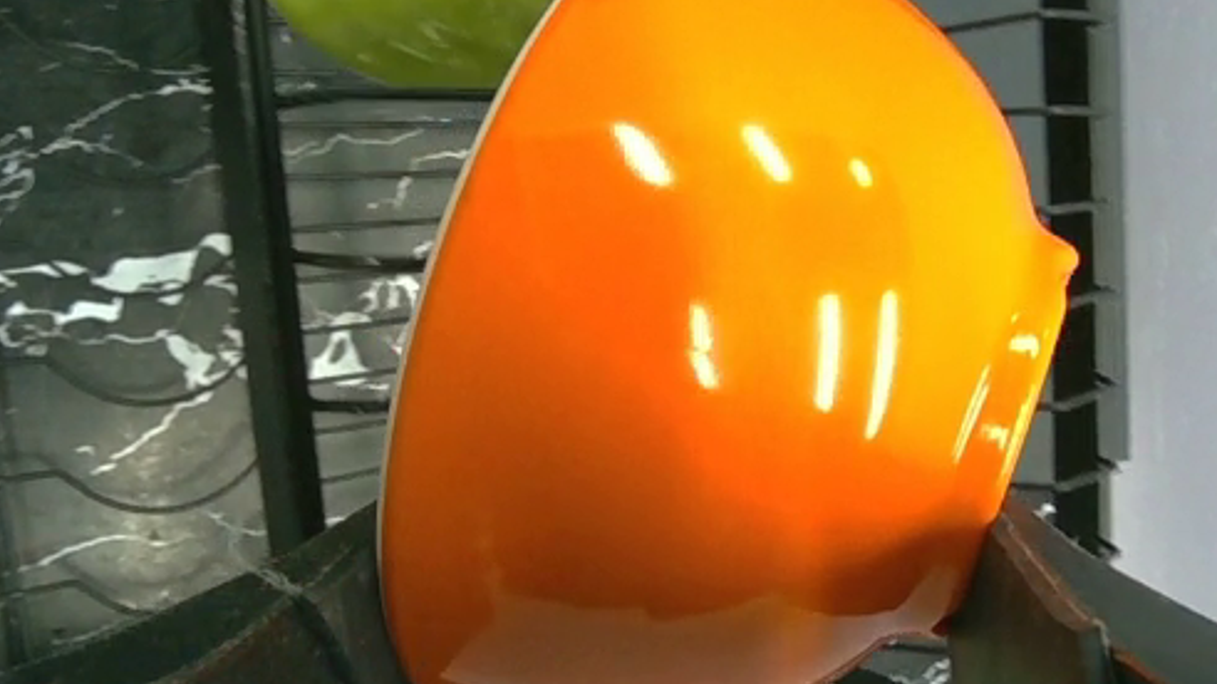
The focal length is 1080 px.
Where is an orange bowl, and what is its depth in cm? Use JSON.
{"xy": [742, 306], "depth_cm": 10.2}
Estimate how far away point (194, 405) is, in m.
0.369
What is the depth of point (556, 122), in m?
0.100
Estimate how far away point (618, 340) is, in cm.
10.0
